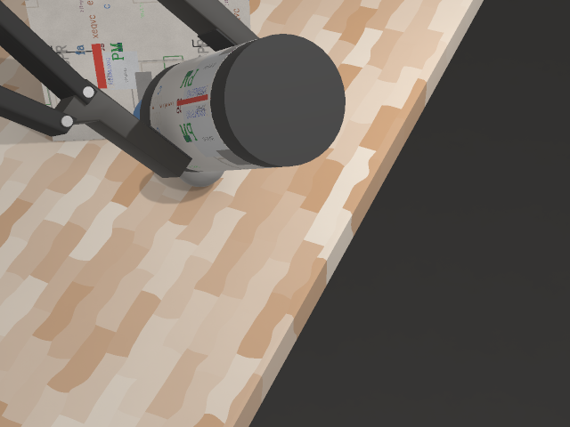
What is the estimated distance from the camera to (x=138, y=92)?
3.001 feet

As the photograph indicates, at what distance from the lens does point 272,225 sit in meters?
0.88

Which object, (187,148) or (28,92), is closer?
(187,148)

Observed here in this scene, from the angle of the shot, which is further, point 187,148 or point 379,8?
point 379,8

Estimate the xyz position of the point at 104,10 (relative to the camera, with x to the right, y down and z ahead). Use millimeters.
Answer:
(-126, -142, 862)

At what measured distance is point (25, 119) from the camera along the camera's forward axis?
1.644 ft

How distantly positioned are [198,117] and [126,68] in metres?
0.42

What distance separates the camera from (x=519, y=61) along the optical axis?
251.1 cm

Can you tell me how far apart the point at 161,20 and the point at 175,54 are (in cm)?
3.1

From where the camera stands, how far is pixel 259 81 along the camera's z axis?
0.47 m

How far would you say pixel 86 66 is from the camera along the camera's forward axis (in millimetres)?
896

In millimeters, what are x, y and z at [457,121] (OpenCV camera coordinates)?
(333, -178, 2382)

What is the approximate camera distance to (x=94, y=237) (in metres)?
0.87

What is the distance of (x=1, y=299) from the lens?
0.83 metres

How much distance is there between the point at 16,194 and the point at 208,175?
0.473 feet

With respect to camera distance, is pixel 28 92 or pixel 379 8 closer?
pixel 28 92

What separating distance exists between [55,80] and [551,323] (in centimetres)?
162.1
